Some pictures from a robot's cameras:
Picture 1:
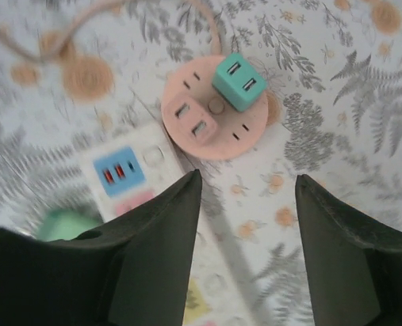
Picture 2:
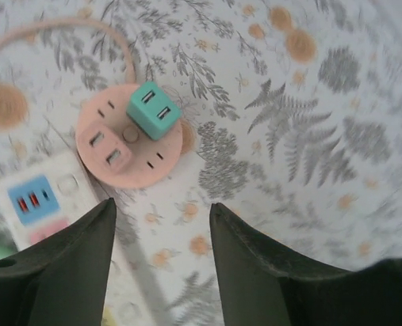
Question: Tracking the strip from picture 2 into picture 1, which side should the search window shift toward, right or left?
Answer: right

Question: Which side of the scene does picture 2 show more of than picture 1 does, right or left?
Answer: right

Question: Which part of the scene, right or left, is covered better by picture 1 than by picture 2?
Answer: left

